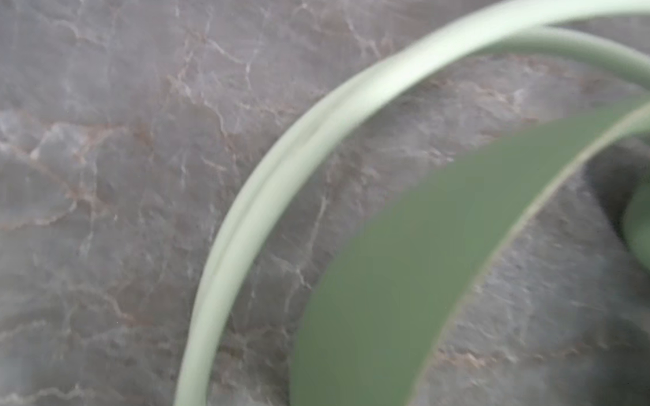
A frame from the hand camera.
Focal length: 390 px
Of the two, the point at (23, 111) and the point at (525, 322), the farther is the point at (525, 322).
The point at (175, 53) appears at a camera distance of 9.8 cm.
The segment joining the point at (473, 322) and the point at (535, 86) has a length of 7.4 cm.
As the crow flies, the point at (500, 352) to the point at (175, 53) is 13.1 cm.
The distance from the camera to the point at (473, 322) is 13.3 cm.
A string stretched from the point at (525, 322) to the point at (23, 111) would measure 16.0 cm.
In terms of distance to the camera, between the point at (142, 32) and the point at (535, 86) the larger belongs to the point at (535, 86).
